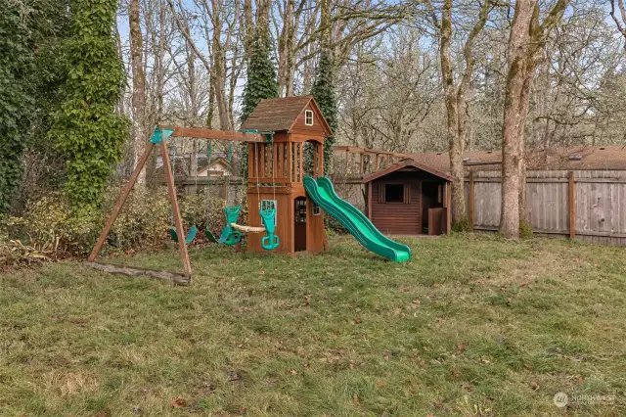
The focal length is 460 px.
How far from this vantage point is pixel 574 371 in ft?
12.4

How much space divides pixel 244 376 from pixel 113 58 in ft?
30.8

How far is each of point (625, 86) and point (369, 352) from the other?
21.6 meters

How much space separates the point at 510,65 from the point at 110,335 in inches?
439

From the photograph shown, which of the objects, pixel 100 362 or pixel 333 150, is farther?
pixel 333 150

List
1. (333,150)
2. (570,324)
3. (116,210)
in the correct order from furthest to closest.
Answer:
(333,150), (116,210), (570,324)

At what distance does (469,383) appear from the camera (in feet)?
12.1

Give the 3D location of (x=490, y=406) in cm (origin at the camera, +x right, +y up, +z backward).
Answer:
(125, -140, -327)

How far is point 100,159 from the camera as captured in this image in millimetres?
10594

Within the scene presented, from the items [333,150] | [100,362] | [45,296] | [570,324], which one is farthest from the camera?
[333,150]

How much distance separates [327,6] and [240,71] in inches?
342

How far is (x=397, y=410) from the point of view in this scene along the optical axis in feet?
10.6

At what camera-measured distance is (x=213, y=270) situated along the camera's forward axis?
800 cm

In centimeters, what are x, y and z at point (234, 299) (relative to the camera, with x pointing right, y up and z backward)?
(-104, -119, -612)

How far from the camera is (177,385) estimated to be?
3.67 m

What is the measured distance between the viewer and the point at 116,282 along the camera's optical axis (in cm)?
698

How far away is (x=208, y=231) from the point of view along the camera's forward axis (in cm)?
890

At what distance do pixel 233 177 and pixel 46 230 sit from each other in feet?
24.1

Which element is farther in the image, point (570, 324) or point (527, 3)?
point (527, 3)

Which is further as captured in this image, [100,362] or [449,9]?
[449,9]

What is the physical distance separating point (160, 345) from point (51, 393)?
1.13 m

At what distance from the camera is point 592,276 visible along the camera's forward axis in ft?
24.6

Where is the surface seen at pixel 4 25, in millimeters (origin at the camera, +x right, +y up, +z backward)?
(-6513, 3850, -9789)
